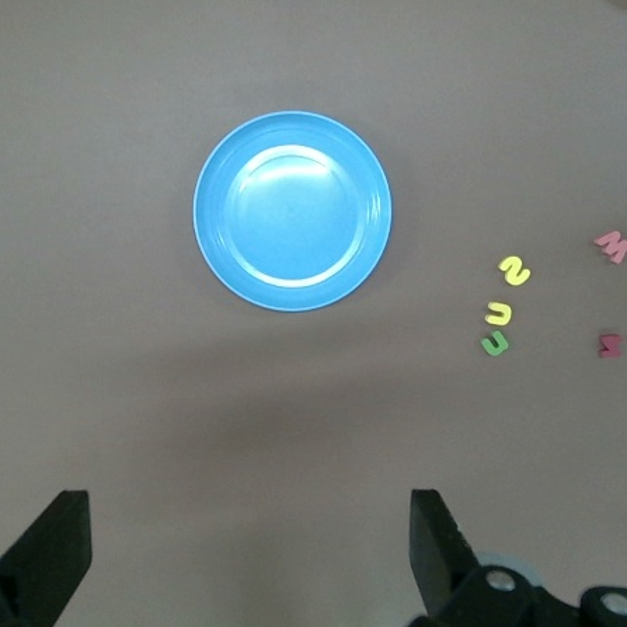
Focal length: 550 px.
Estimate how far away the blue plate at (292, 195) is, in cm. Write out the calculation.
Physical size ≈ 19.7 cm
Opposite edges: (292, 111), (292, 310)
Size in the image = 310 - 111 = 199 px
Depth = focal length × physical size / size in the image = 550 × 19.7 / 199 = 54.4 cm
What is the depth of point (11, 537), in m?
0.612
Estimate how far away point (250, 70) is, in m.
0.543
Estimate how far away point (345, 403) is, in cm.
59.8
